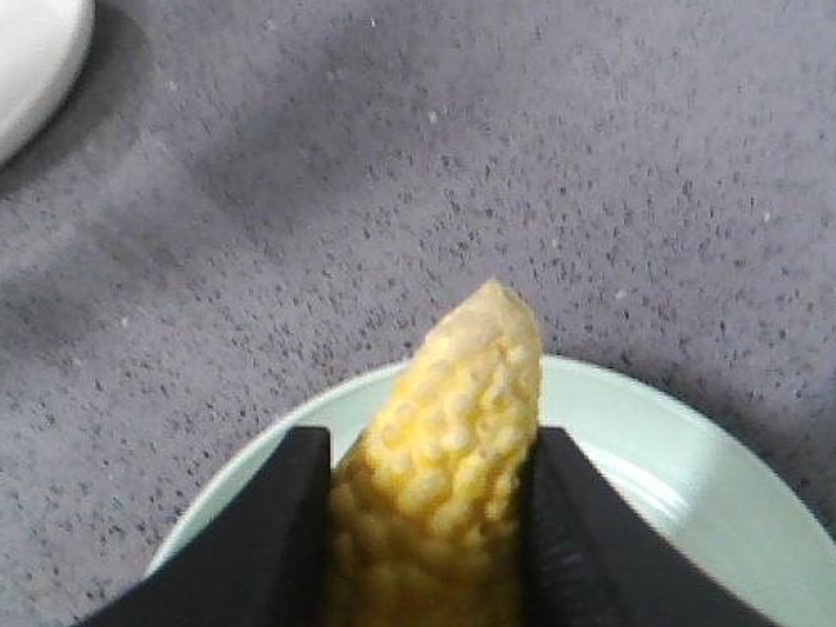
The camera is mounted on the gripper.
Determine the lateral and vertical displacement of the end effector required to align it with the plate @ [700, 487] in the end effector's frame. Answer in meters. Right by 0.071 meters / down by 0.057 meters.
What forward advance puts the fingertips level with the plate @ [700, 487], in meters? 0.081 meters.
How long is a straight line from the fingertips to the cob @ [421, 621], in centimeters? 2.6 centimeters.
